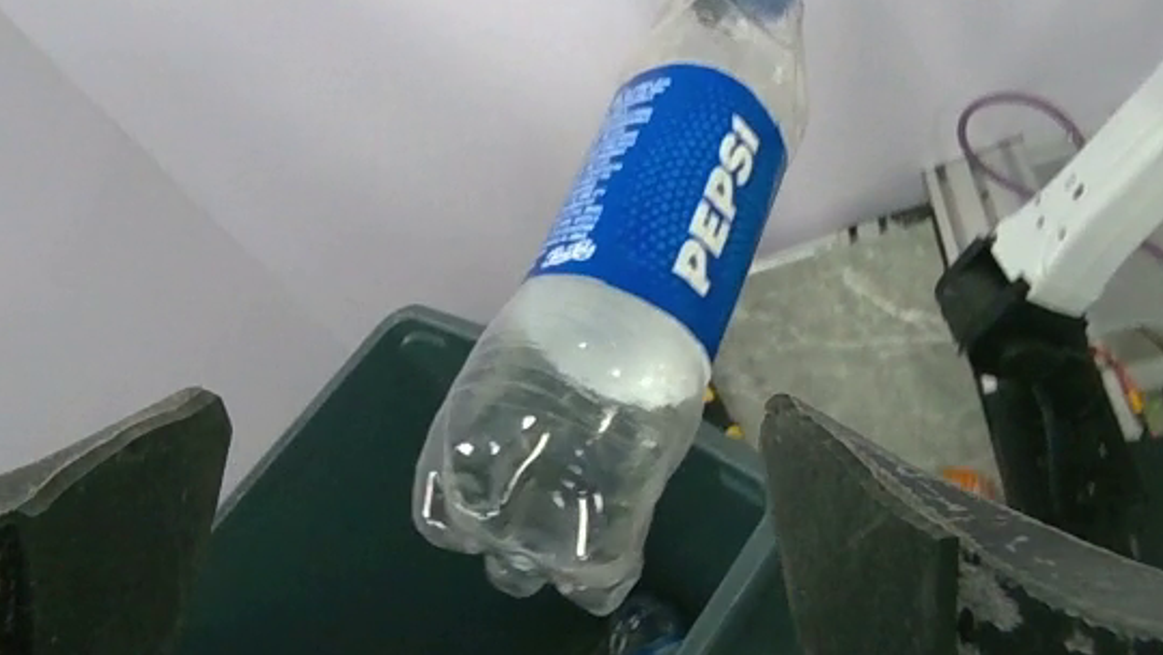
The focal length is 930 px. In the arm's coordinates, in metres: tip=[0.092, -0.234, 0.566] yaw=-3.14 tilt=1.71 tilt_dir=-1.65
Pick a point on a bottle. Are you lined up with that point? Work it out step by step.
Bottle: at (565, 427)
Where the gripper would land, going straight down: below the image
Error right in the image ~ -0.011 m
Error up in the image ~ 0.035 m
Image right, in the arm's axes = (cos(yaw), sin(yaw)) = (cos(-3.14), sin(-3.14)) = (-1.000, -0.002)
Image up, in the arm's axes = (-sin(yaw), cos(yaw)) = (0.002, -1.000)
Move = error right * image right + error up * image up = -0.011 * (-1.000, -0.002) + 0.035 * (0.002, -1.000) = (0.011, -0.035) m
New position = tip + move = (0.092, -0.234) + (0.011, -0.035) = (0.103, -0.269) m
Distance to move = sqrt(0.011**2 + (-0.035)**2) = 0.037 m
Lined up (within 0.02 m)? 0.037 >= 0.02, so no
